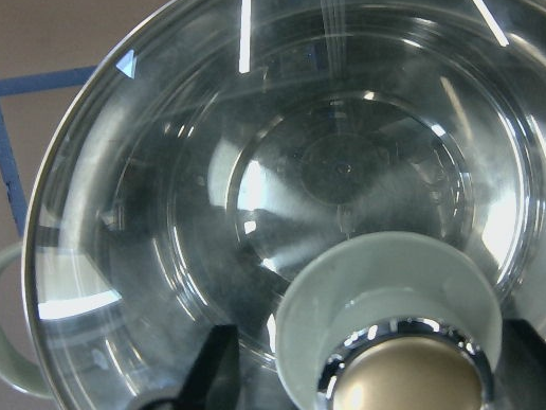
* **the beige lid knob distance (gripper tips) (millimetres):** 44
